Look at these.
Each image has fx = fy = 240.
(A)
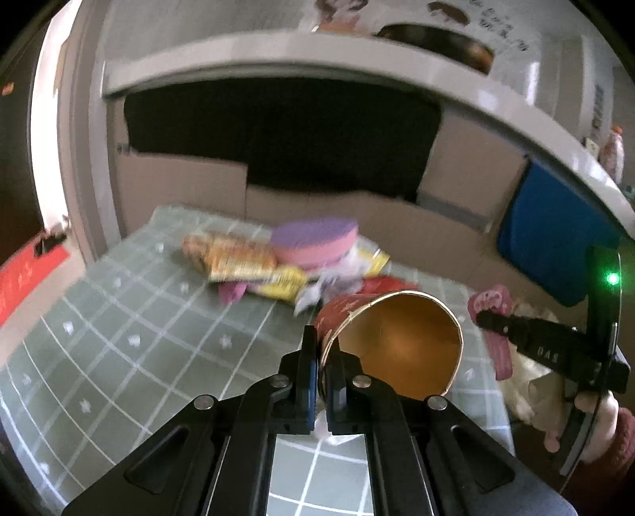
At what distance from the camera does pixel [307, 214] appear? 0.411 metres
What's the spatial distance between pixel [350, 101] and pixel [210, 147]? 0.258 metres
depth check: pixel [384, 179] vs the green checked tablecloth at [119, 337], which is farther pixel [384, 179]
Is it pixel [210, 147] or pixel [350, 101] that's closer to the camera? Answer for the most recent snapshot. pixel [350, 101]
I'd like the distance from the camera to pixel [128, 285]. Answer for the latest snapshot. 0.248 metres
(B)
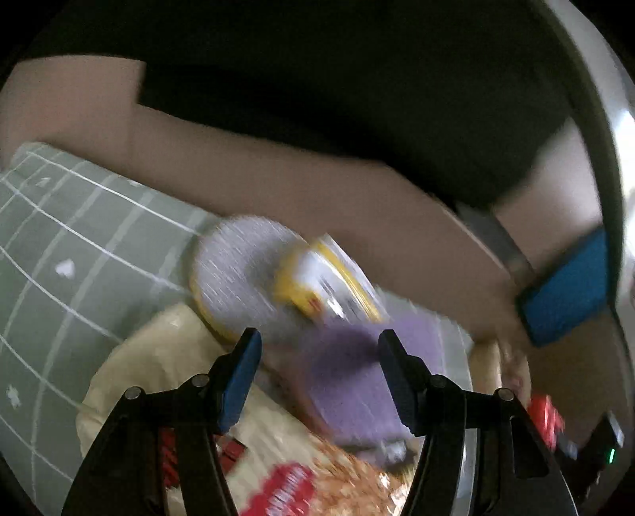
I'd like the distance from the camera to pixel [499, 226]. 0.177 metres
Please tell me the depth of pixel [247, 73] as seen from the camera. 0.100 metres
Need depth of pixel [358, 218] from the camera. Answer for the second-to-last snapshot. 0.392 metres
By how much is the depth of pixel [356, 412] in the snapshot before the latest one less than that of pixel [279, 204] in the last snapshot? 0.115 metres
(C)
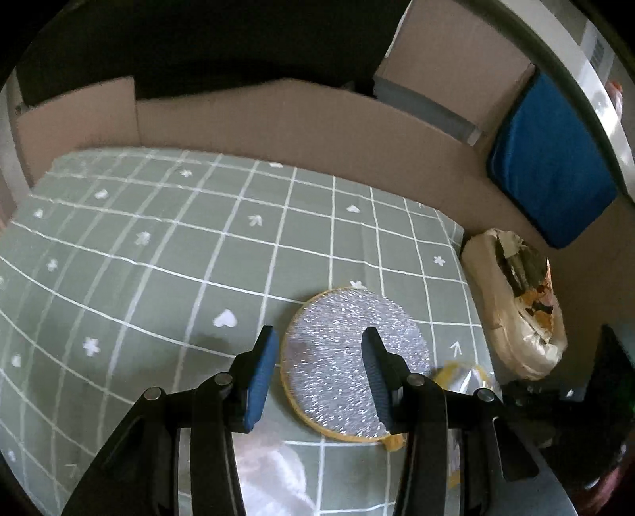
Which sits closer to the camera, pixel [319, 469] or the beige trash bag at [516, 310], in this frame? pixel [319, 469]
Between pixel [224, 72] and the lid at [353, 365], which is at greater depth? pixel [224, 72]
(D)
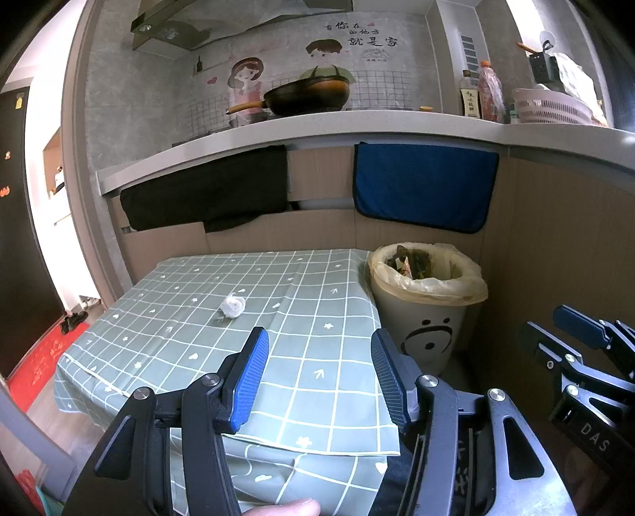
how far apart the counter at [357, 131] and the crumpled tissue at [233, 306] 0.437 metres
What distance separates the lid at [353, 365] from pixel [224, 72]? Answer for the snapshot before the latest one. 0.286 metres
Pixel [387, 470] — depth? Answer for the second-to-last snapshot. 0.116 metres
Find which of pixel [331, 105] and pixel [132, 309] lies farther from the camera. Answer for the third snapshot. pixel [331, 105]
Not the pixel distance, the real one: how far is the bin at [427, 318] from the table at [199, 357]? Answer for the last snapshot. 0.395 metres
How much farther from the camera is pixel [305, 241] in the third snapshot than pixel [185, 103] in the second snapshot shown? 0.095 metres
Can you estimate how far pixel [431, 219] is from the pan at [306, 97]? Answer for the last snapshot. 0.534 metres
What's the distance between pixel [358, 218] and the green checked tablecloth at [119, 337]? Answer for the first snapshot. 0.380 metres
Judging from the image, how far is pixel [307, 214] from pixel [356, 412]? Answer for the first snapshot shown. 0.371 metres
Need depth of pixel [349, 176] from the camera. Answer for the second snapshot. 0.162 metres
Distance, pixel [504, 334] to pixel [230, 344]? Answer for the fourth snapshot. 0.651 metres
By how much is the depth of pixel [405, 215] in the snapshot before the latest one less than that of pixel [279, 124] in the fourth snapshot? 0.213 metres
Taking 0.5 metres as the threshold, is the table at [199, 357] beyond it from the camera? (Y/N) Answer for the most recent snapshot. N
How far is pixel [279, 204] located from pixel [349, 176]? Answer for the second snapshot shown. 0.059 metres
